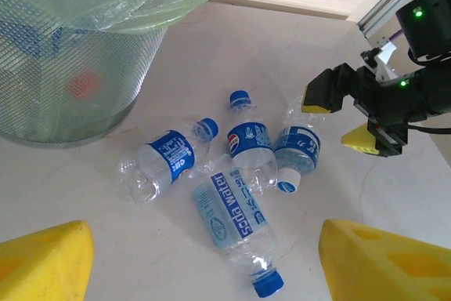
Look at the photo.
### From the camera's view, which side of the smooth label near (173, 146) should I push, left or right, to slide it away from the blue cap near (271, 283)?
right

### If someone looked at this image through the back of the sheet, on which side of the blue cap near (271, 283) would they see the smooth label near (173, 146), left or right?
right

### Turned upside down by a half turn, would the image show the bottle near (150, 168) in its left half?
no

